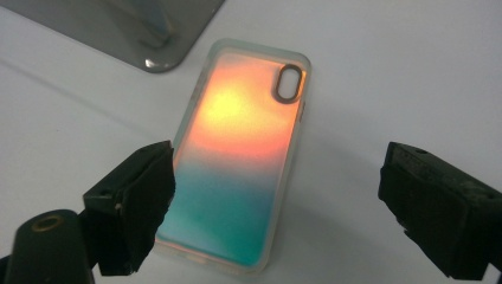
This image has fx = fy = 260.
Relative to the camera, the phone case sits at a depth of 17 centimetres.
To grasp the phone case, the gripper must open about 8 centimetres.
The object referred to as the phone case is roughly 15 centimetres long.
